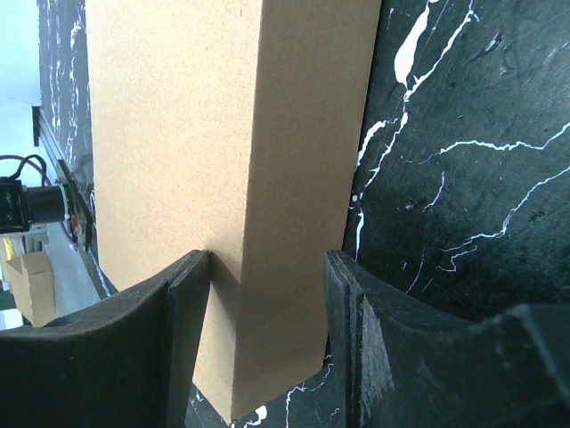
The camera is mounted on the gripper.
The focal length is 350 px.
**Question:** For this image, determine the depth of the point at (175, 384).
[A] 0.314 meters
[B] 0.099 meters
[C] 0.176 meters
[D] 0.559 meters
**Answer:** B

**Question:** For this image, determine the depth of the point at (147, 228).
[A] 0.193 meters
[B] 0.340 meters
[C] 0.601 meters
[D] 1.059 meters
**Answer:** A

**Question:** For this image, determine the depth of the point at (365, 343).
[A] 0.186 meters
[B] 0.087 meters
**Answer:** B

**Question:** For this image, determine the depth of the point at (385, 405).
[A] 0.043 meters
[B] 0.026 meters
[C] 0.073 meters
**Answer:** C

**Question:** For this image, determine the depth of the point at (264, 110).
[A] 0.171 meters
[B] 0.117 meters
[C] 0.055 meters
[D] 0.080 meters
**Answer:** B

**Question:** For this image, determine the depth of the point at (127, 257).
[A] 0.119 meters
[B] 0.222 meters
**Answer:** B

